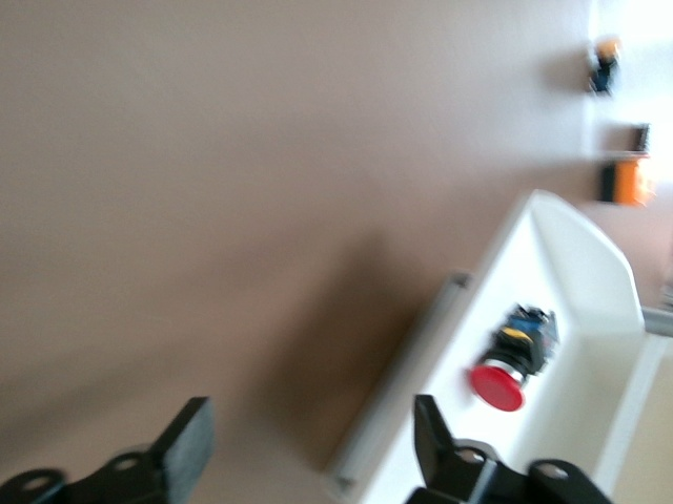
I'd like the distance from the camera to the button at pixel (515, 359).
Roughly 0.287 m from the viewpoint.
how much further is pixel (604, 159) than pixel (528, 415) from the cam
Pixel (604, 159) is 0.394 m farther back.
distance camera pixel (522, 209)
Pixel (522, 209) sits about 0.308 m away.
